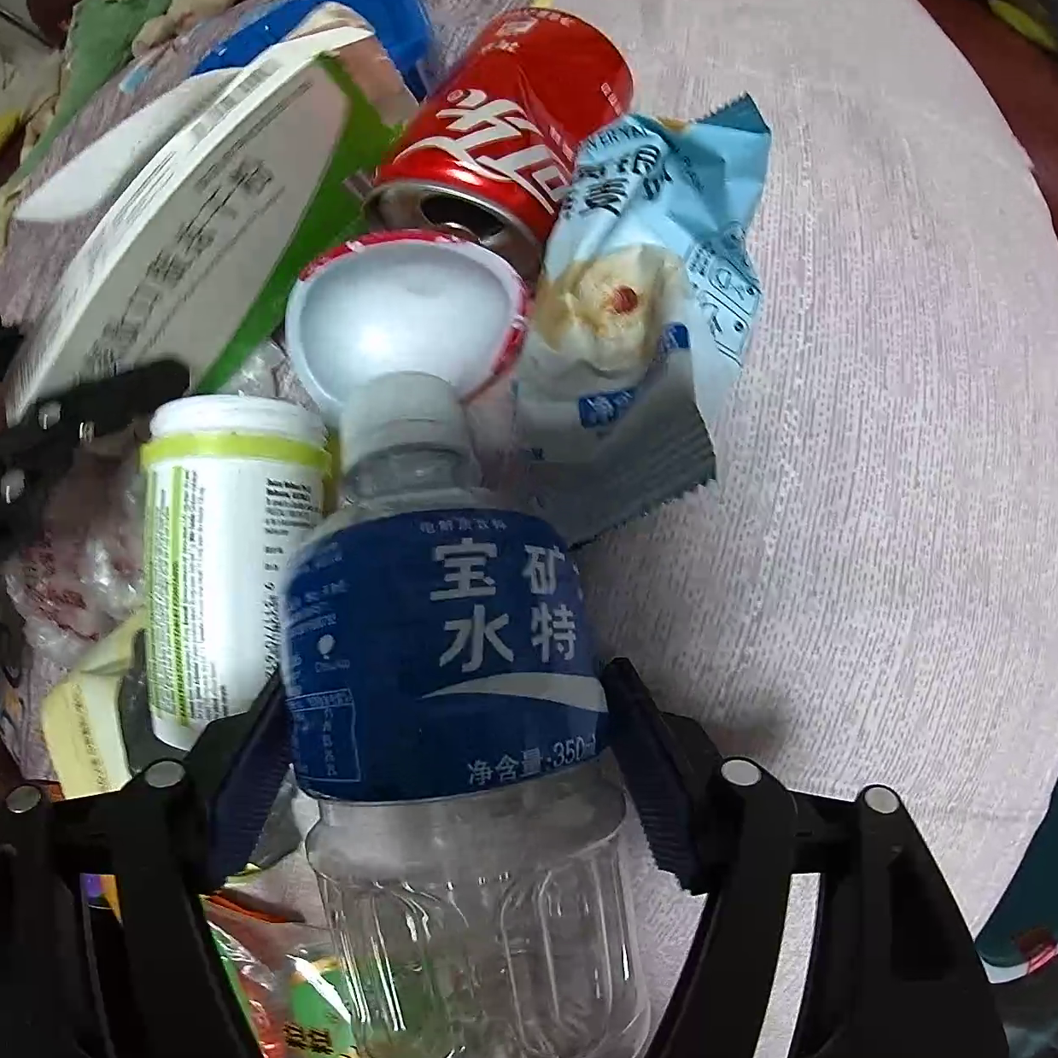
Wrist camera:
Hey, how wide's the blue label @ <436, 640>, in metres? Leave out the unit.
0.057
